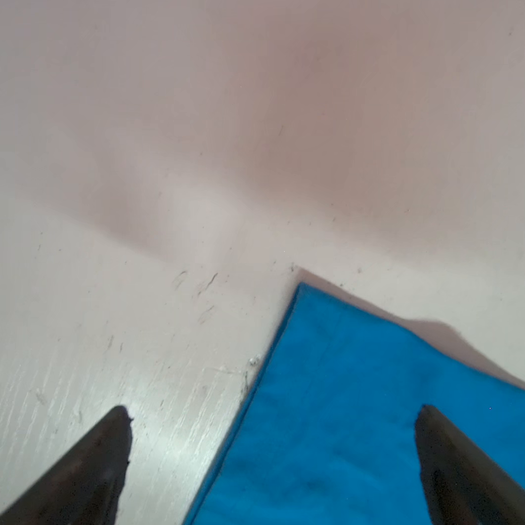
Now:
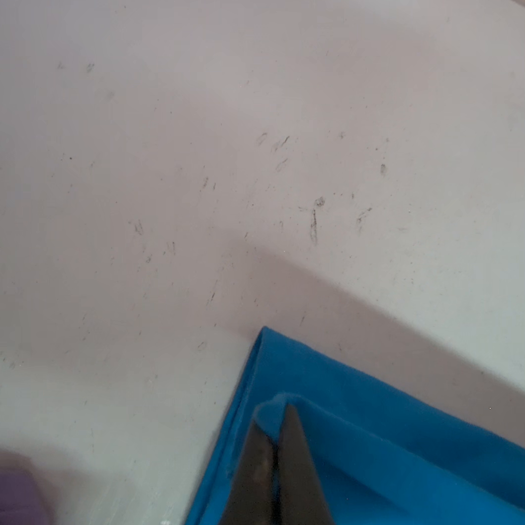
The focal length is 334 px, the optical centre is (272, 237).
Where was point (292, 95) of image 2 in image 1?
[226, 205]
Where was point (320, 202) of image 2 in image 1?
[256, 358]
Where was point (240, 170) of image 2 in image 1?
[154, 322]
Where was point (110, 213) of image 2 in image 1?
[8, 379]
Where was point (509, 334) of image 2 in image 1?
hidden
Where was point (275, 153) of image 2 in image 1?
[199, 295]
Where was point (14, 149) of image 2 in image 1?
out of view
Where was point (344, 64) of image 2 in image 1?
[309, 143]
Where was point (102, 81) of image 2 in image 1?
out of view
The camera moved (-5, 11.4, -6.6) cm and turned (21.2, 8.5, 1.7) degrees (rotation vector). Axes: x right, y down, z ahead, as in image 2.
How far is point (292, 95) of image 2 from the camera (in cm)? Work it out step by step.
In image 1: (226, 205)
Lens distortion: small, but non-square pixels can throw off triangulation
Estimated depth ≈ 19.2 cm
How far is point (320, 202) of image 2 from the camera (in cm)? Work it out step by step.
In image 1: (256, 358)
Lens distortion: small, but non-square pixels can throw off triangulation
Estimated depth ≈ 17.8 cm
